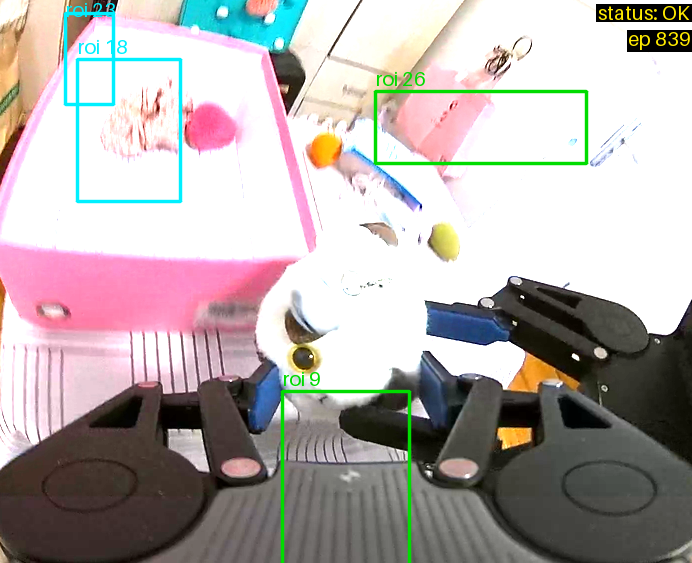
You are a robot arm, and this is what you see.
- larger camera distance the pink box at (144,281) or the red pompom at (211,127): red pompom
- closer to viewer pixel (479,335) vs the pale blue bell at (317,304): pale blue bell at (317,304)
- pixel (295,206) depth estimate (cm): 26
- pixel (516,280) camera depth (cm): 19
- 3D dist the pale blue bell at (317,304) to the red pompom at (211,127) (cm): 31
